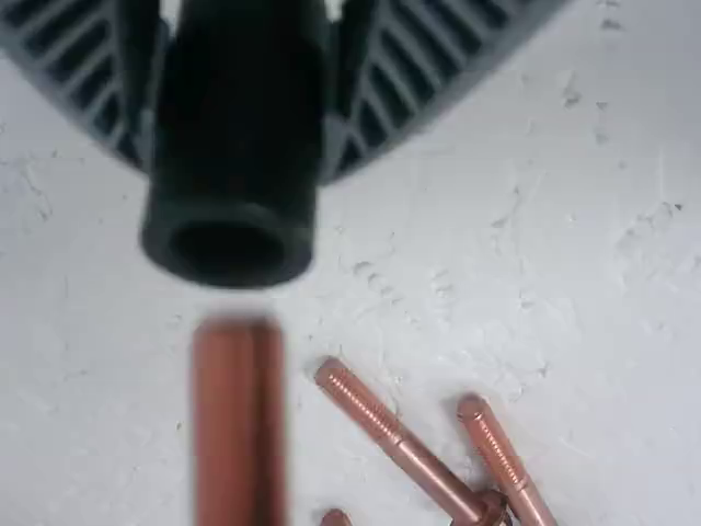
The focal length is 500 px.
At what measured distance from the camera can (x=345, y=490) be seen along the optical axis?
19.8cm

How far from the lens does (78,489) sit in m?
0.203

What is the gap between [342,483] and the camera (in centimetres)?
19.9

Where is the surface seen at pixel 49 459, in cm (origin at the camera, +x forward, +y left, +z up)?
(20.4, 12.1, -8.4)

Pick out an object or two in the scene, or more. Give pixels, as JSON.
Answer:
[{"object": "black sleeve", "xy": [232, 209]}]

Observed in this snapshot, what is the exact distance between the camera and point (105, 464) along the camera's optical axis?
20.4 centimetres

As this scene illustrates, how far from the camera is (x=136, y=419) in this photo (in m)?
0.205

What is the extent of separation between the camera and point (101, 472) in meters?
0.204

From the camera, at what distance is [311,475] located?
20.0 centimetres

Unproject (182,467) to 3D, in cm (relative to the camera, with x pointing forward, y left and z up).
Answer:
(20.4, 6.6, -8.7)

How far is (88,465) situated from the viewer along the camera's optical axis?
0.204 metres
